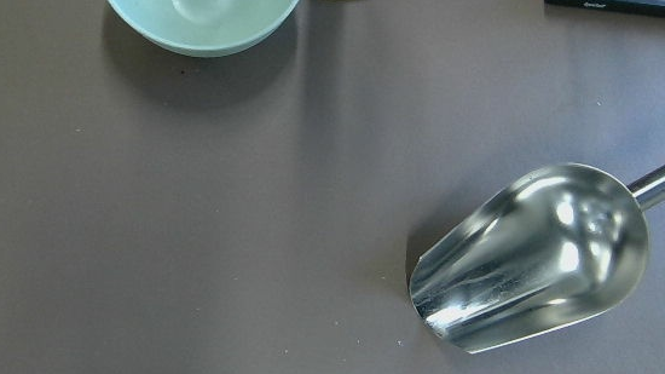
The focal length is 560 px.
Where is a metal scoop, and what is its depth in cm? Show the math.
Pixel: (553, 252)
Edges: (410, 295), (644, 217)
Span in the image = √((644 − 410)² + (295 − 217)²) = 247 px
True span ≈ 15.4 cm
Distance from the camera = focal length × true span ÷ span in the image = 560 × 15.4 ÷ 247 = 34.9 cm
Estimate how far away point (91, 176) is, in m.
0.377
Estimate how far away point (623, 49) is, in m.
0.418
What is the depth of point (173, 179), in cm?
38.0
